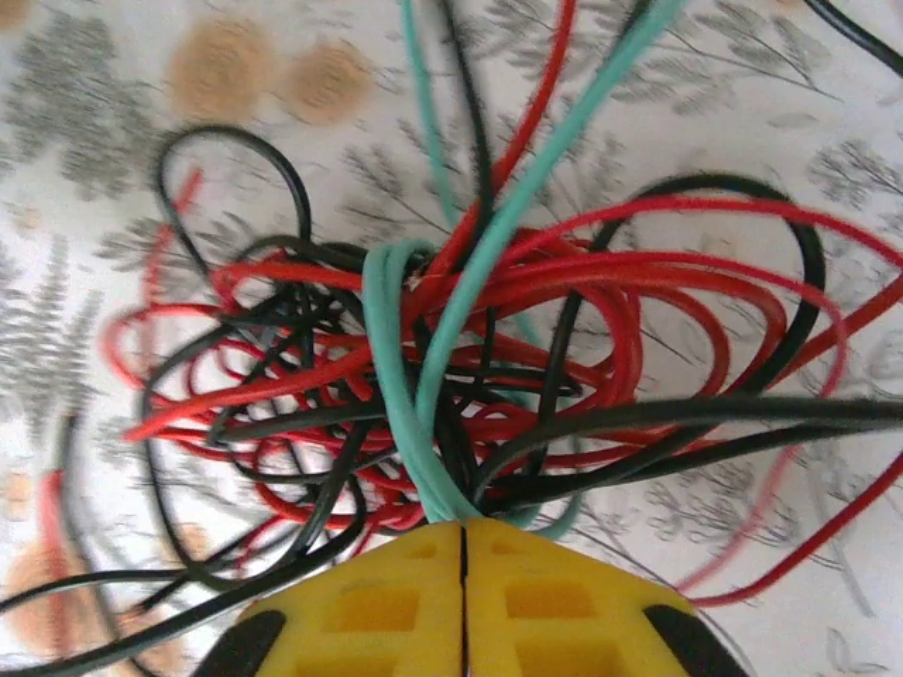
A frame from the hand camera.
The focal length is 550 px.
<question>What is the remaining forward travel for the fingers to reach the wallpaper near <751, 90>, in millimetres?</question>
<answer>96</answer>
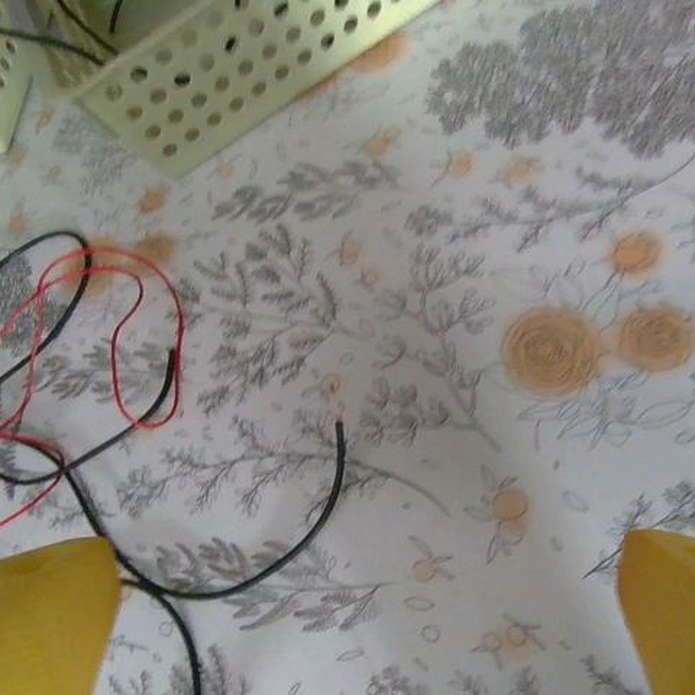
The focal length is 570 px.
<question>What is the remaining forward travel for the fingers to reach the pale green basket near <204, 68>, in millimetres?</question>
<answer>242</answer>
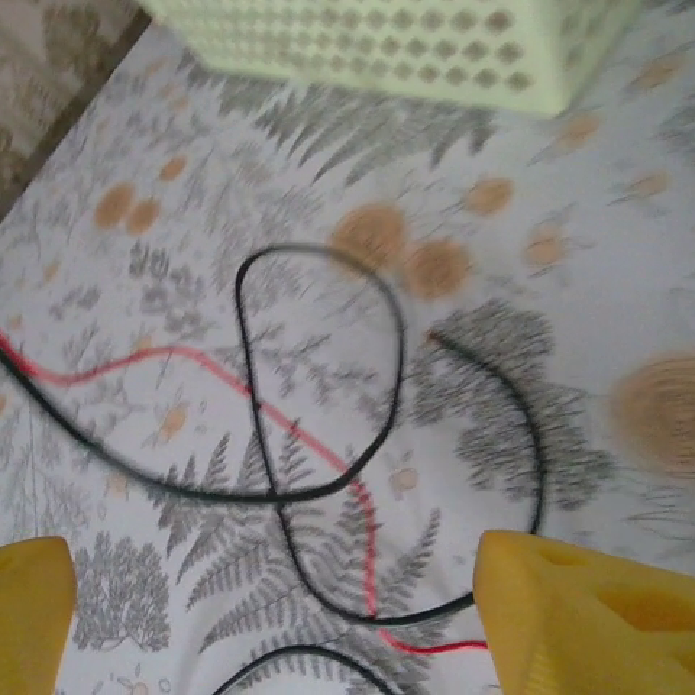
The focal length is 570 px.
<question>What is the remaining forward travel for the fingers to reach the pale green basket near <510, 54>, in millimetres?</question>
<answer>174</answer>
